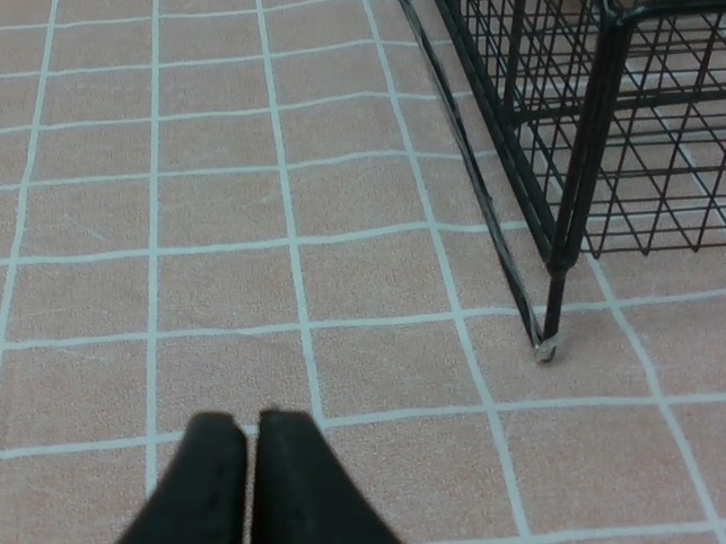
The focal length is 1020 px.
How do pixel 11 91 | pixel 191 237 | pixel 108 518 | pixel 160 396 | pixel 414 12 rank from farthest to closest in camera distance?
pixel 414 12
pixel 11 91
pixel 191 237
pixel 160 396
pixel 108 518

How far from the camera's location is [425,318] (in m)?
0.32

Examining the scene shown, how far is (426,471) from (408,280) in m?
0.07

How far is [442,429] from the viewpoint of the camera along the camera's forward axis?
11.49 inches

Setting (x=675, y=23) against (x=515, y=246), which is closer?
(x=515, y=246)

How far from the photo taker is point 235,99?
1.312ft

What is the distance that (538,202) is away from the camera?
12.17 inches

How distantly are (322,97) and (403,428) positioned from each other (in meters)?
0.16

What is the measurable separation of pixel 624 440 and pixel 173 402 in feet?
0.41

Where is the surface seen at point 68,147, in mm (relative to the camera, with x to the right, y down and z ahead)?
(-112, -47, 376)

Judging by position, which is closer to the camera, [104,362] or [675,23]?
[104,362]

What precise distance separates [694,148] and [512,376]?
0.13 meters

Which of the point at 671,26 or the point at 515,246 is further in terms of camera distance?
the point at 671,26

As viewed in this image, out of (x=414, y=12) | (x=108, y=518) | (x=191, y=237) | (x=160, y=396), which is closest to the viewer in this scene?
(x=108, y=518)

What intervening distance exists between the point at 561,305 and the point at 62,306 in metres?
0.16

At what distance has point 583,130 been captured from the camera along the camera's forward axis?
252 mm

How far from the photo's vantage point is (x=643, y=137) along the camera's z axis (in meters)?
0.39

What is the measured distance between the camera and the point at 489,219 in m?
0.35

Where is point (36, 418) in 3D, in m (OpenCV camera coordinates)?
(-0.094, 0.043, 0.287)

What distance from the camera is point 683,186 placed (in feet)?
1.21

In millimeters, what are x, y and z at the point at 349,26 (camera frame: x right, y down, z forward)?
(-6, -106, 438)

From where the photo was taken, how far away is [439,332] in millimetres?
318

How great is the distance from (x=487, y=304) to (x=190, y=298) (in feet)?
0.31
